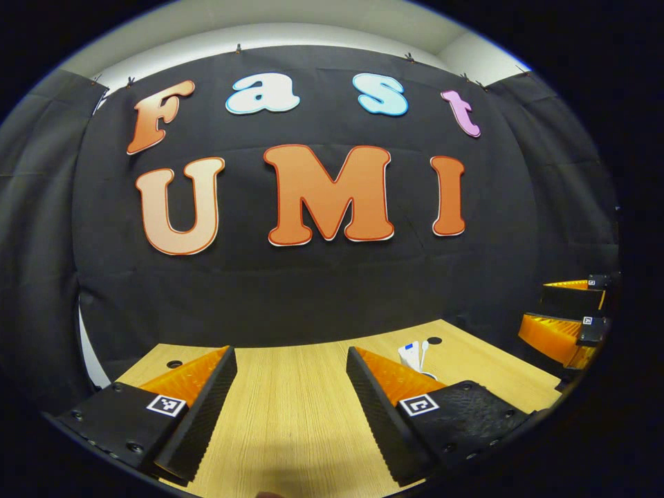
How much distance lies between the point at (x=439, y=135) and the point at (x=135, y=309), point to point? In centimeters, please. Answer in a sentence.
The straight-line distance between the point at (x=439, y=135) and the point at (x=135, y=309) is 146.1 centimeters.

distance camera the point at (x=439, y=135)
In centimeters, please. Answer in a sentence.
The depth of the point at (x=439, y=135) is 73.2 centimeters.

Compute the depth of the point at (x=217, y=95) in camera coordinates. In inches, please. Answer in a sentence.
The point at (x=217, y=95) is at a depth of 21.3 inches.

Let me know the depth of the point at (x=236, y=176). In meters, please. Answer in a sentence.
In this image, the depth of the point at (x=236, y=176) is roughly 0.596 meters.

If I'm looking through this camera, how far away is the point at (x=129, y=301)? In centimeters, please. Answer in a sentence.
The range from the camera to the point at (x=129, y=301) is 55.8 centimeters.

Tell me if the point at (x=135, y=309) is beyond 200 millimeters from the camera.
Yes.

